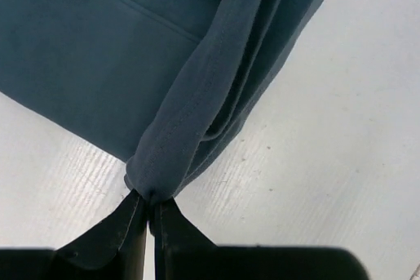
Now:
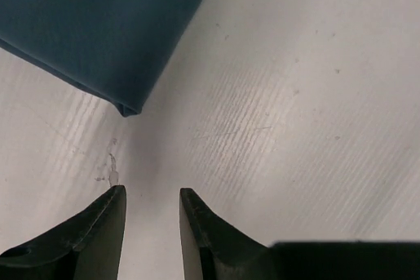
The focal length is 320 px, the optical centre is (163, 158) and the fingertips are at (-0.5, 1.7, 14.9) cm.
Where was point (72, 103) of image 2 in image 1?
[99, 160]
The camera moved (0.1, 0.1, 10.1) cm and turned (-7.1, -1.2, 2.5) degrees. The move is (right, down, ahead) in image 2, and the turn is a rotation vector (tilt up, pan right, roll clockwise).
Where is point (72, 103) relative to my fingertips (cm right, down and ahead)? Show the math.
Match in image 1: (99, 160)
Lens distortion: small
Without the rotation = (99, 160) rotated by (7.1, 1.2, -2.5) degrees = (105, 123)
Disparity in x = 105 - 72 = 33 px
Pixels from centre = 105 - 163 = -58 px
Depth = (focal length * move right - pixels from centre * move ahead) / disparity = (320 * 0.1 - (-58) * 10.1) / 33 = (32 - (-585.8)) / 33 = 617.8 / 33 = 18.7 cm
Right of the camera = (x - centre x) * depth / focal length = (72 - 163) * 18.7 / 320 = -5.3 cm
Down from the camera = (y - centre y) * depth / focal length = (103 - 158) * 18.7 / 320 = -3.2 cm
Offset = (right, down, depth) - fingertips = (-5.3, -3.2, 18.7) - (-0.5, 1.7, 14.9) = (-4.8, -4.9, 3.8) cm
Between the fingers? no
